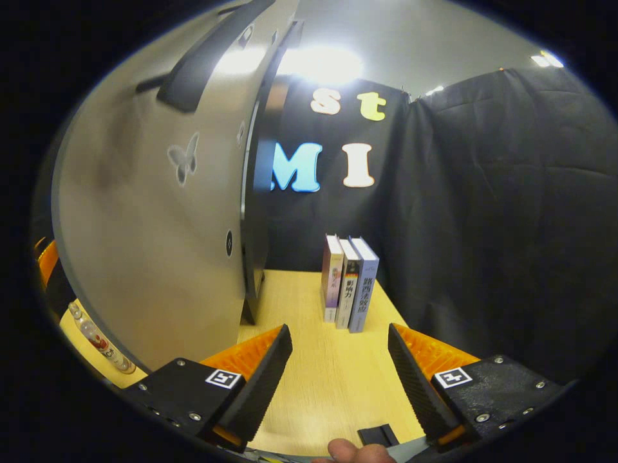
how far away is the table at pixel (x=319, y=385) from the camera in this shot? Seen from the camera, the table at pixel (x=319, y=385) lies at a depth of 0.325m.
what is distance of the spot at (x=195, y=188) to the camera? The photo places the spot at (x=195, y=188) at a depth of 0.177m.
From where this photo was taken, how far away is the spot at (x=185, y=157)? The camera is separated from the spot at (x=185, y=157) by 0.142m.
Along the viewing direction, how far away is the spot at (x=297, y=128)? The spot at (x=297, y=128) sits 0.957m from the camera.
